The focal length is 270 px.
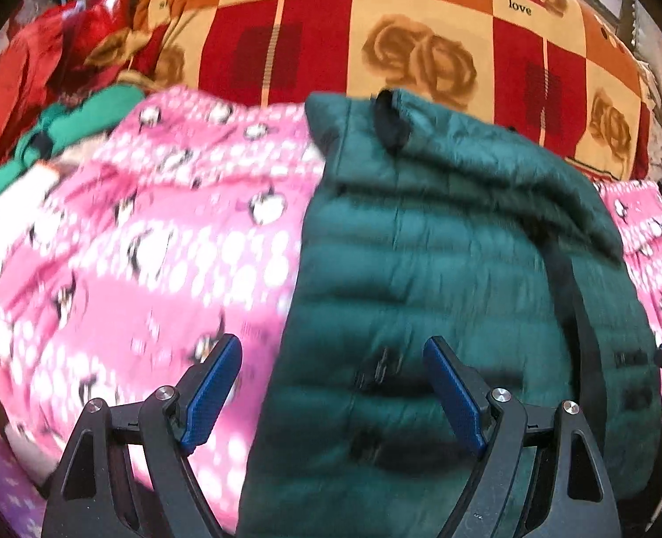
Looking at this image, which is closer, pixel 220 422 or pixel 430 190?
pixel 220 422

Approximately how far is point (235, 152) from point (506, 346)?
32.6cm

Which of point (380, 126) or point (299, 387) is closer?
point (299, 387)

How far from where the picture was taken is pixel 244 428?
0.133m

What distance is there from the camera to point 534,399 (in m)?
0.124

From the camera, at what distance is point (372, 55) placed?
1.128 ft

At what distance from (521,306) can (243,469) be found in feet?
0.702

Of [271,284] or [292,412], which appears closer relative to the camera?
[292,412]

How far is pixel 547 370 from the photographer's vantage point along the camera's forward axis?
0.134 meters

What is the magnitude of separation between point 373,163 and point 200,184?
0.191 metres

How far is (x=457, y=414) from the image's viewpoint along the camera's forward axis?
0.074 meters

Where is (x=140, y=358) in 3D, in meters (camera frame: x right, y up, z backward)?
(-0.137, -0.064, -0.153)

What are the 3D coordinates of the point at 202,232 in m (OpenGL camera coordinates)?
(-0.111, 0.032, -0.215)

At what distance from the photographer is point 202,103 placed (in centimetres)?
34.8

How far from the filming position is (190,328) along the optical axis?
0.549 ft

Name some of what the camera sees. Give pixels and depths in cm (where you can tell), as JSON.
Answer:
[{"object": "pink penguin-print blanket", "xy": [137, 256], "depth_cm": 19.6}, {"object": "dark green quilted puffer jacket", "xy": [446, 256], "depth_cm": 18.1}, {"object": "green garment", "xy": [71, 123]}]

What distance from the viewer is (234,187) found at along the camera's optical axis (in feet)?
0.843

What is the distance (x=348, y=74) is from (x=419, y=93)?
0.392 ft
